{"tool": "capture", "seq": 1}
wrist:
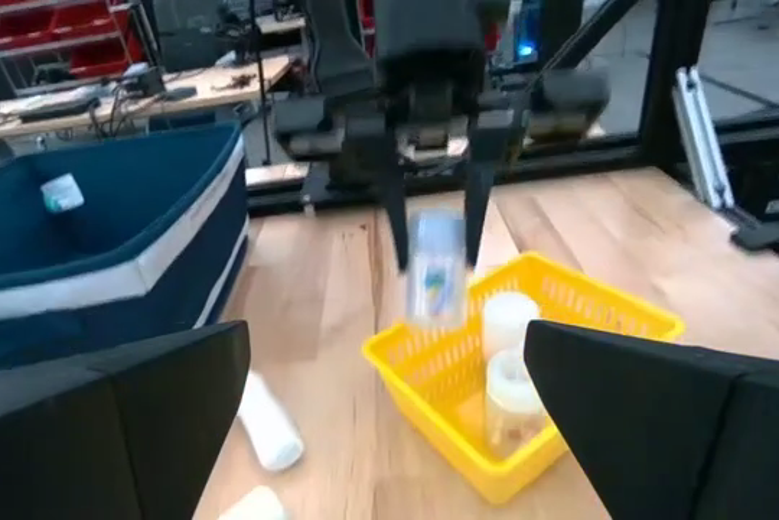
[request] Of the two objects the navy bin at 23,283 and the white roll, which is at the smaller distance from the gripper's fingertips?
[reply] the white roll
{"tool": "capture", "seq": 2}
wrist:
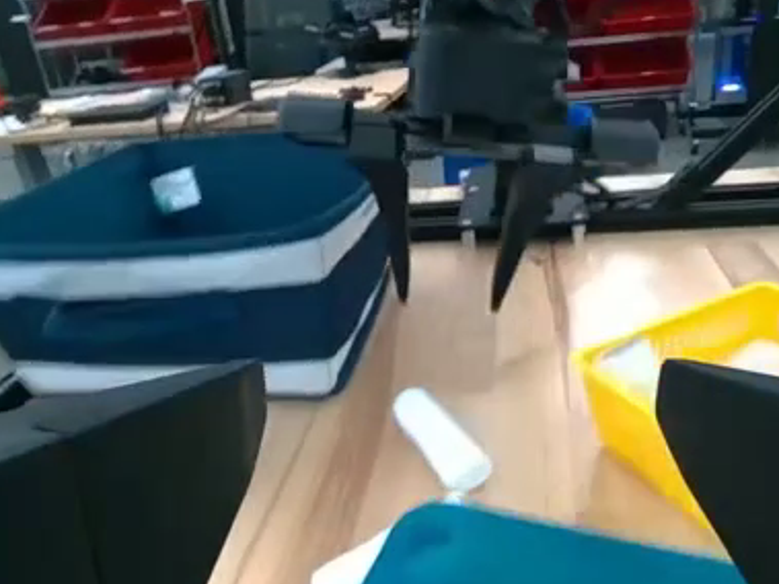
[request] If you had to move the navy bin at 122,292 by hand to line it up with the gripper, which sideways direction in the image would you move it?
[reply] right
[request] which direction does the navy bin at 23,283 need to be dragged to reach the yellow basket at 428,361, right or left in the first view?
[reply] right
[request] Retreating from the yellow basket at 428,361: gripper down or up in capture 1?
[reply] up
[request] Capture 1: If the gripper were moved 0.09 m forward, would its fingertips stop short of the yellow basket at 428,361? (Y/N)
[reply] Y
